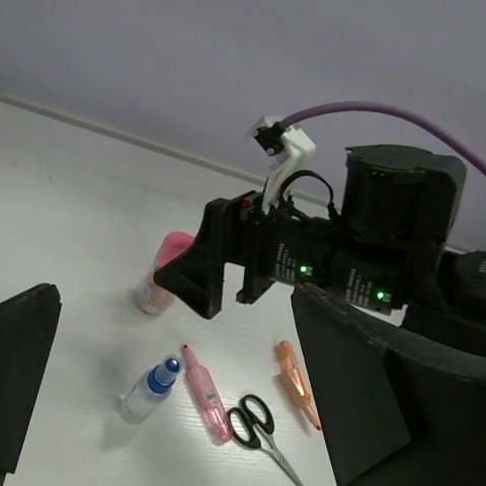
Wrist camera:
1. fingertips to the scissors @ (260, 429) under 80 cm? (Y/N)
Y
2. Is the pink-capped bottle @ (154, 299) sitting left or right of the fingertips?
That's left.
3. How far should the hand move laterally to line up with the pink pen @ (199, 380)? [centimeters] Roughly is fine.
Should be 2 cm to the right.
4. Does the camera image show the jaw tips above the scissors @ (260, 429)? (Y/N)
Y.
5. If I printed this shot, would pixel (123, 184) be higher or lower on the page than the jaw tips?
Pixel (123, 184) is higher in the shot.
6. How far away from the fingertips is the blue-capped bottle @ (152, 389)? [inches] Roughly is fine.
That's about 9 in.
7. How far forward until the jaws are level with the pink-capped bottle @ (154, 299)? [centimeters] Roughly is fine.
Looks like 17 cm.
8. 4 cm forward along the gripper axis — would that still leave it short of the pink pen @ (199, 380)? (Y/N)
Y
